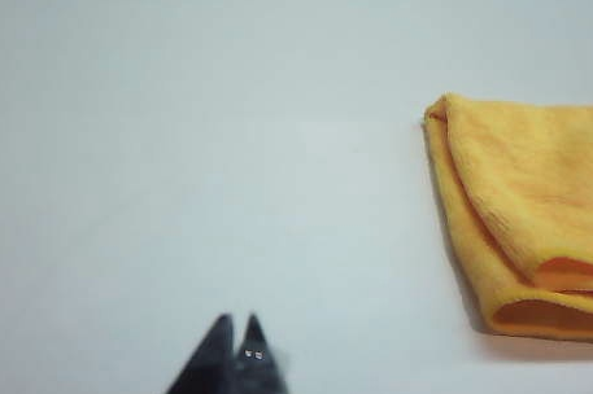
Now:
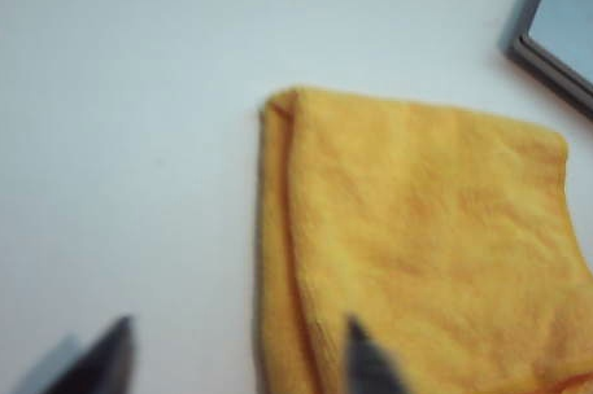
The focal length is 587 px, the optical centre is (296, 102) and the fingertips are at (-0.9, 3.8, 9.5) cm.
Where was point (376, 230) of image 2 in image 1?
[533, 178]
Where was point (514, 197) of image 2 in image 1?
out of view
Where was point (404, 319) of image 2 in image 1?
[574, 233]
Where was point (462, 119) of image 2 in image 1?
out of view
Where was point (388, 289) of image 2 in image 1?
[555, 216]
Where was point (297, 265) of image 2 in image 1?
[467, 188]
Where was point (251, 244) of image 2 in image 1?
[432, 195]
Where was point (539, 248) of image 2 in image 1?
out of view
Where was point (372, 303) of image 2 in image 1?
[542, 224]
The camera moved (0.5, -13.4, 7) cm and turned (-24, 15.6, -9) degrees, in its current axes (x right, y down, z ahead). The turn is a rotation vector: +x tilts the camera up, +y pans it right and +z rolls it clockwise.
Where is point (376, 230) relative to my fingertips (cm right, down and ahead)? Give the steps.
In image 1: (533, 178)
Lens distortion: small
Without the rotation = (533, 178) rotated by (24, -15.6, 9) degrees = (369, -47)
Disparity in y = -47 − 230 = -277 px
Pixels from centre = -47 − 102 = -149 px
Depth = (focal length × move down − pixels from centre × move ahead) / disparity = (587 × (-13.4) − (-149) × 7) / (-277) = (-7865.8 − (-1043)) / (-277) = -6822.8 / (-277) = 24.6 cm
Right of the camera = (x − centre x) × depth / focal length = (376 − 296) × 24.6 / 587 = 3.4 cm
Down from the camera = (y − centre y) × depth / focal length = (230 − 102) × 24.6 / 587 = 5.4 cm
Offset = (right, down, depth) − fingertips = (3.4, 5.4, 24.6) − (-0.9, 3.8, 9.5) = (4.3, 1.6, 15.1) cm
Between the fingers? no
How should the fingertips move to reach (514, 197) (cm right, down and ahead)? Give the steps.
In image 1: out of view, so can't triangulate
Depth by eye ≈ 27.7 cm
Right of the camera = (x − centre x) × depth / focal length = (514 − 296) × 27.7 / 587 = 10.3 cm
Down from the camera = (y − centre y) × depth / focal length = (197 − 102) × 27.7 / 587 = 4.5 cm
Offset = (right, down, depth) − fingertips = (10.3, 4.5, 27.7) − (-0.9, 3.8, 9.5) = (11.2, 0.7, 18.2) cm
Between the fingers? no
